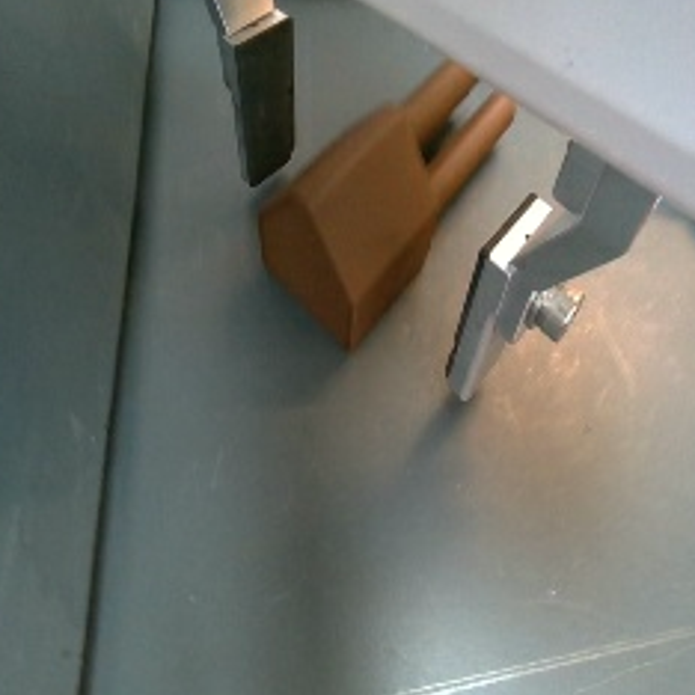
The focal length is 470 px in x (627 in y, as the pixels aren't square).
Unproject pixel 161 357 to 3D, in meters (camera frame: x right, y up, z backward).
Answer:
(-0.057, -0.002, -0.140)

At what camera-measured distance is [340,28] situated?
0.717 ft

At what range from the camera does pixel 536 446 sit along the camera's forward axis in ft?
0.444

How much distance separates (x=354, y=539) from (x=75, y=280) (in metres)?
0.094

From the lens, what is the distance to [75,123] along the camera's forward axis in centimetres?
14.5

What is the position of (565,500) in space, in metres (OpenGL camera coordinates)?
(0.060, -0.031, -0.129)

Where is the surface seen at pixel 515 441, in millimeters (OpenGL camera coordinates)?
(48, -20, -136)

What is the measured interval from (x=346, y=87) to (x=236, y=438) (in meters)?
0.128

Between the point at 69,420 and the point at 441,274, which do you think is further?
the point at 441,274

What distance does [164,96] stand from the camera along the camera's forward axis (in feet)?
0.629

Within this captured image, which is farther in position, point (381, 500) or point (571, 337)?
point (571, 337)

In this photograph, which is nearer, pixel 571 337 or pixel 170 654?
pixel 170 654

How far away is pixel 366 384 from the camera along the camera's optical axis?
14.0 cm

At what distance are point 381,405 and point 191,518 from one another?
0.190 ft

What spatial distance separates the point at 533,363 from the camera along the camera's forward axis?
14.7 centimetres

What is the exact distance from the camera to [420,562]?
12.0cm

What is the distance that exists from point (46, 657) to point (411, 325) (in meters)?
0.114

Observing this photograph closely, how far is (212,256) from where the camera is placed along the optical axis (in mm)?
157

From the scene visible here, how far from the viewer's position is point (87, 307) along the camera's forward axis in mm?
128

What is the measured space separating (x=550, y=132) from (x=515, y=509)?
126mm

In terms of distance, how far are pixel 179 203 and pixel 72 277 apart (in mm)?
50
